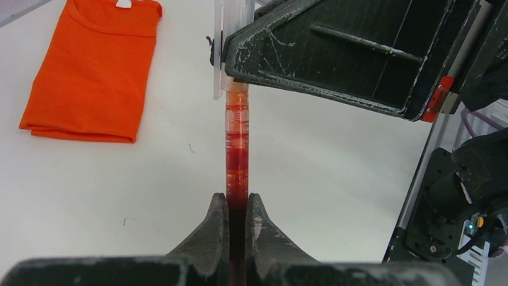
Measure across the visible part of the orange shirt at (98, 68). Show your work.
Actual span: about 15.2 cm
Endpoints: (45, 58), (147, 78)
Apparent span = sqrt((147 - 45)^2 + (78 - 58)^2) = 104 px
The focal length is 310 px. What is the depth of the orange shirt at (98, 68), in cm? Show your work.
Distance from the camera = focal length * actual span / apparent span = 310 * 15.2 / 104 = 45.3 cm
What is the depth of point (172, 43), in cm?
54.3
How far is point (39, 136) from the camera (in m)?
0.419
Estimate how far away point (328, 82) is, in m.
0.125
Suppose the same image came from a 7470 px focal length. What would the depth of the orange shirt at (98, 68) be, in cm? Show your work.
Distance from the camera = focal length * actual span / apparent span = 7470 * 15.2 / 104 = 1091.8 cm
